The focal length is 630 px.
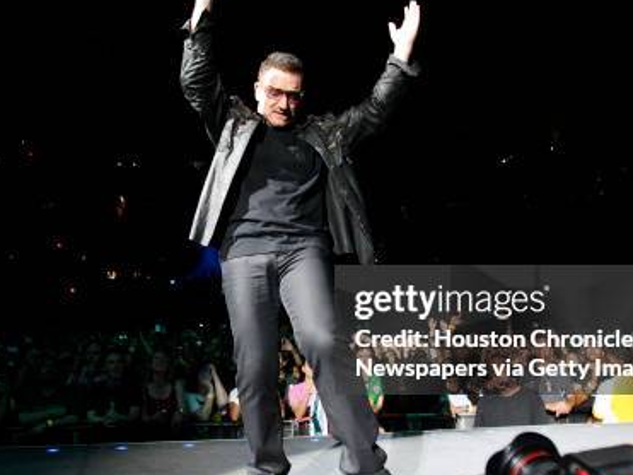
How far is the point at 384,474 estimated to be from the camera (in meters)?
2.24

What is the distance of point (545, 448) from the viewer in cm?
145

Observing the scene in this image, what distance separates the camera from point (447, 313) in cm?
857

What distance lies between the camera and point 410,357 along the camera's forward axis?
8.19 metres

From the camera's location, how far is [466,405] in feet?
24.0

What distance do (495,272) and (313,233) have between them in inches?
610

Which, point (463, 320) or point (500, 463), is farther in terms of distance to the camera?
point (463, 320)

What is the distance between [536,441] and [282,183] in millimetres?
1364

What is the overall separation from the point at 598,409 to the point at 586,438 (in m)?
2.77

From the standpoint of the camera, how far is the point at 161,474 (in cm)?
271

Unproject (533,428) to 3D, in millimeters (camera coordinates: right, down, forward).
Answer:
(1209, 1073, 3779)

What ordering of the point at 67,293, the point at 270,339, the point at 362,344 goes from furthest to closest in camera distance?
the point at 67,293 > the point at 362,344 > the point at 270,339

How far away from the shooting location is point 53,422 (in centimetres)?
777

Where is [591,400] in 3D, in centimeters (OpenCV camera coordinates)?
(301, 180, 748)

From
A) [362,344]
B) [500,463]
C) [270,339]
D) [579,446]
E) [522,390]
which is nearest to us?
[500,463]

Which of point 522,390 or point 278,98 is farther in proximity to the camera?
point 522,390

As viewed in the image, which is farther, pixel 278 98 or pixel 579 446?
pixel 579 446

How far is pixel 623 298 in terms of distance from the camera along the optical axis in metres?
11.2

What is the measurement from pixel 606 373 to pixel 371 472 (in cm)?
621

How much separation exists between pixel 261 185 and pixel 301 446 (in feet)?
4.84

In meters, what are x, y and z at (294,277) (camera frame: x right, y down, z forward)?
(-0.09, 0.15, 2.40)

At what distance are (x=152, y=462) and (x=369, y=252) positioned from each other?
4.73ft

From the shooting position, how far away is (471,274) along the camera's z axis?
1862 cm
